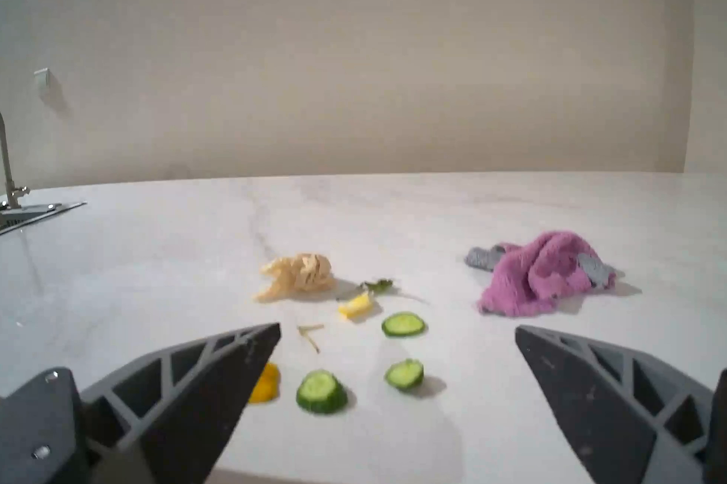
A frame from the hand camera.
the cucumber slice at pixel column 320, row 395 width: 0.9 inches
